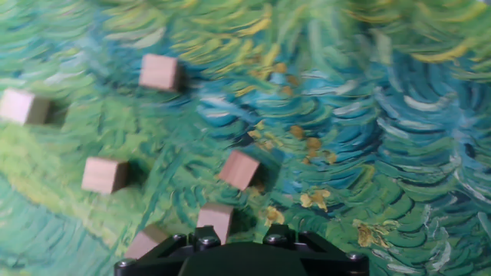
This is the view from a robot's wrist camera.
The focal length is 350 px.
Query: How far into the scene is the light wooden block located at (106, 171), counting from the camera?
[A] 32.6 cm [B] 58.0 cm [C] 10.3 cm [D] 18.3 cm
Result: A
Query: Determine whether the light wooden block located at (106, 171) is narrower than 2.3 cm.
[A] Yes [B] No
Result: B
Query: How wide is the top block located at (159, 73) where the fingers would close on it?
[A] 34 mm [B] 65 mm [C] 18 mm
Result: A
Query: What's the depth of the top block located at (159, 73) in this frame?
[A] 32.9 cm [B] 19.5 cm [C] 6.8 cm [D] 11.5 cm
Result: A
